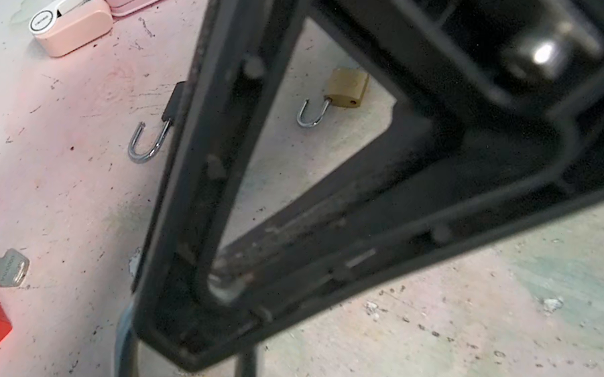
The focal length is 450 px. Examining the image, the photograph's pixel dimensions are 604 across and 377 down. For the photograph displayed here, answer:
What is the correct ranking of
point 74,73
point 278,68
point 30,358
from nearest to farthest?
point 278,68 < point 30,358 < point 74,73

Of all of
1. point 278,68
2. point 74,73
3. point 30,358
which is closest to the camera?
point 278,68

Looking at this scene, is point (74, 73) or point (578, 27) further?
point (74, 73)

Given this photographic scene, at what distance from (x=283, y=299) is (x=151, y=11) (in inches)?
13.14

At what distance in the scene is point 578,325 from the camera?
0.222 metres

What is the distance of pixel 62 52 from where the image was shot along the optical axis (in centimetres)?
33.5

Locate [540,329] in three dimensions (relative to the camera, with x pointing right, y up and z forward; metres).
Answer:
(0.093, -0.054, 0.222)

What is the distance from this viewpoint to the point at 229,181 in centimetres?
6.5

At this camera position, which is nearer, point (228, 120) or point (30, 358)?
point (228, 120)

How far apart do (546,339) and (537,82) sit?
0.183 m

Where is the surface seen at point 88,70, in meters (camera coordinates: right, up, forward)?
(-0.171, 0.087, 0.327)

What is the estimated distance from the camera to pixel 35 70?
337 mm

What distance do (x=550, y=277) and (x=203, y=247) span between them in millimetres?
202

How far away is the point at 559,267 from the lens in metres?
0.233

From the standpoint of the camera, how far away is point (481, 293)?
0.754 feet

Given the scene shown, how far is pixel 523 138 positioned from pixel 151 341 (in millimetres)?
62

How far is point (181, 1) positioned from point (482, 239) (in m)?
0.333

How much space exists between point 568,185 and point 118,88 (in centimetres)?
30.6

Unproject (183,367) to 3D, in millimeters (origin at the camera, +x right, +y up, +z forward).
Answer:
(-21, -29, 76)

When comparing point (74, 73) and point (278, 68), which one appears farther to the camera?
point (74, 73)

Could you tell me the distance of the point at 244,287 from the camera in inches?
2.99

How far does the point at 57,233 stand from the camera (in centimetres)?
26.5

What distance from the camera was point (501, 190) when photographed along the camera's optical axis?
70 mm
